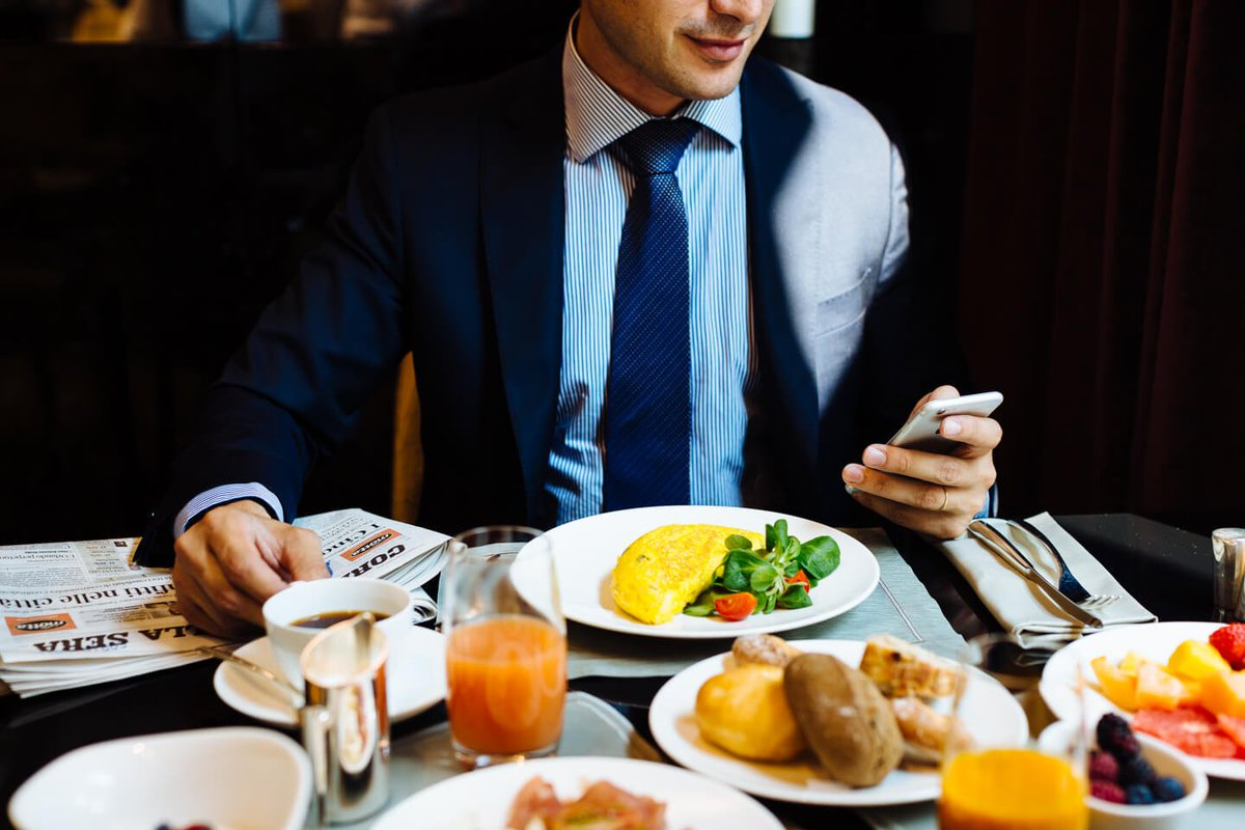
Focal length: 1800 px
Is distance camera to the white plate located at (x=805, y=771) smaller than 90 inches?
yes
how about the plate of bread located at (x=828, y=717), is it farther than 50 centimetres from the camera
yes
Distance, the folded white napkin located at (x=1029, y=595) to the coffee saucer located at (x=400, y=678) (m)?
approx. 0.505 metres
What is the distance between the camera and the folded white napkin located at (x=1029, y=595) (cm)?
approx. 142.4 centimetres
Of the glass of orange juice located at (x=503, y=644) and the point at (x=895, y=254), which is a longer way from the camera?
the point at (x=895, y=254)
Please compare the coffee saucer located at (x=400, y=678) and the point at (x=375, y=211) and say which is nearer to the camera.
the coffee saucer located at (x=400, y=678)
